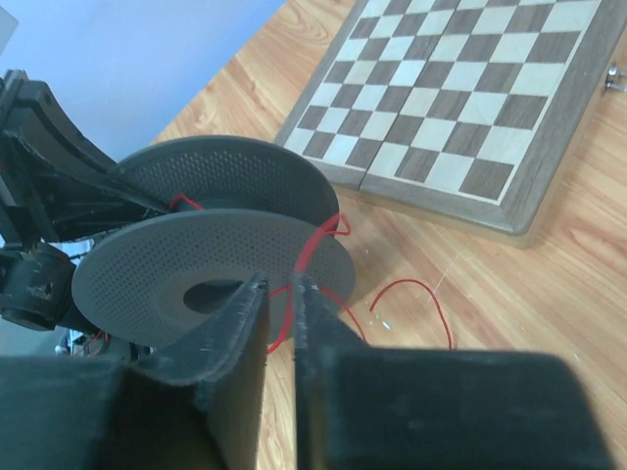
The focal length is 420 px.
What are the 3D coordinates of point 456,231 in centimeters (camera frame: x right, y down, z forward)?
(11.3, -0.3, 34.2)

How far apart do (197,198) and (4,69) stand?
1.608ft

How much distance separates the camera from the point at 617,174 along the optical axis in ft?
0.973

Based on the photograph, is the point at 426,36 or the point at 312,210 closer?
the point at 312,210

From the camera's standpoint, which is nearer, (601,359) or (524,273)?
(601,359)

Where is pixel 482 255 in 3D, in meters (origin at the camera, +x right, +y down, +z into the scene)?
(0.127, 0.015, 0.323)

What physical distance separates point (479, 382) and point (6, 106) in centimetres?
28.1

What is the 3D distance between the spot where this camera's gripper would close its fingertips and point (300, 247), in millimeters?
114

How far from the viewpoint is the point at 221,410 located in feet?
0.223

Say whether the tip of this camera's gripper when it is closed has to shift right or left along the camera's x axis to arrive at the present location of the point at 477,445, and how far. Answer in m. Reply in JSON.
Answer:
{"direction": "right", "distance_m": 0.024}

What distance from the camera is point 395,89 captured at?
0.407m

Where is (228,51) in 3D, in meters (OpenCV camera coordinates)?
(-0.141, -0.305, 0.687)

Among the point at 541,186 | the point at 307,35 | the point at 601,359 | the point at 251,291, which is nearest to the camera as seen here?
the point at 251,291

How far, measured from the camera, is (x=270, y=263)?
27.0 centimetres

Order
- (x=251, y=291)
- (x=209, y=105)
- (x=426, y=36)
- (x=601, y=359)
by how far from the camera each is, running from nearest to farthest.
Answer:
(x=251, y=291) < (x=601, y=359) < (x=426, y=36) < (x=209, y=105)

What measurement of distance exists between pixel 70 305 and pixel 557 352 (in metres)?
0.490

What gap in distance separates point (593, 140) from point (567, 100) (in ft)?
0.115

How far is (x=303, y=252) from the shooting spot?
0.266m

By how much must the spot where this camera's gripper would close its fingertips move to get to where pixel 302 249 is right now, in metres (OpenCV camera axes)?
(0.006, -0.008, 0.115)

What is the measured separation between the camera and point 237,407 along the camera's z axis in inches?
3.27

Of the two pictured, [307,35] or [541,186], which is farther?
[307,35]

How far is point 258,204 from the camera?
0.299 metres

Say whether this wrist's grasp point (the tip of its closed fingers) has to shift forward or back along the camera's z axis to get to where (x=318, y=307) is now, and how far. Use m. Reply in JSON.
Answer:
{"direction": "back", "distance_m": 0.043}

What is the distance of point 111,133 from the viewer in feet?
2.252

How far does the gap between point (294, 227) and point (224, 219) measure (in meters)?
0.041

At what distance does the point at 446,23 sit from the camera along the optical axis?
40.9 cm

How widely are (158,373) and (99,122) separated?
2.337 ft
